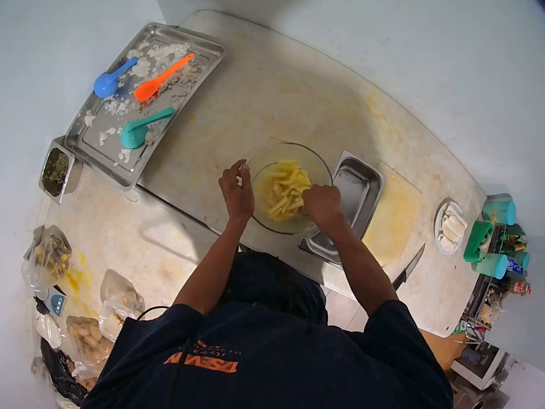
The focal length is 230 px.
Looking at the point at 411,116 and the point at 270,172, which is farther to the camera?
the point at 411,116

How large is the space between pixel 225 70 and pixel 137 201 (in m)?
0.525

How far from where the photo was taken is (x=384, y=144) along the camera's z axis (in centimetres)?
73.0

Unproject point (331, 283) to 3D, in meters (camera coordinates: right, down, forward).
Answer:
(0.193, 0.254, 0.687)

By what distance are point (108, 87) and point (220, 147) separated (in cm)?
48.7

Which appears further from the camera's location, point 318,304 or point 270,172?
point 270,172

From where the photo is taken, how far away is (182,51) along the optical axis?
25.18 inches

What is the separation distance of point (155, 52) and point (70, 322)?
3.618 feet

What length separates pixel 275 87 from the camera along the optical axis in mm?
689

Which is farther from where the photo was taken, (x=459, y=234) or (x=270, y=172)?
(x=459, y=234)

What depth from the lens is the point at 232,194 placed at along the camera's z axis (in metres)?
0.501

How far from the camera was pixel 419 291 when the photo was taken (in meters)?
0.733

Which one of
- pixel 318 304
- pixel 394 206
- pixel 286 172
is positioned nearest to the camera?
pixel 318 304

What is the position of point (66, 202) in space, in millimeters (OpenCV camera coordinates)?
(-765, -13, 586)

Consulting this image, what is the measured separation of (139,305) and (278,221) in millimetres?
533

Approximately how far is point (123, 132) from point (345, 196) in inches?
29.80

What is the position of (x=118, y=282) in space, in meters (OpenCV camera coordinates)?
(-0.529, 0.269, 0.617)

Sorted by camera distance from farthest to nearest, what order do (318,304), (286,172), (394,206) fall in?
(394,206)
(286,172)
(318,304)

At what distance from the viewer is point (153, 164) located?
0.642 meters

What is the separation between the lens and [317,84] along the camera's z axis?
70.5 centimetres

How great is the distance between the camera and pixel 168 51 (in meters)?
0.631

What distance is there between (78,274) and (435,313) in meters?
1.481

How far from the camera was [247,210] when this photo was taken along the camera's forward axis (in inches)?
19.80
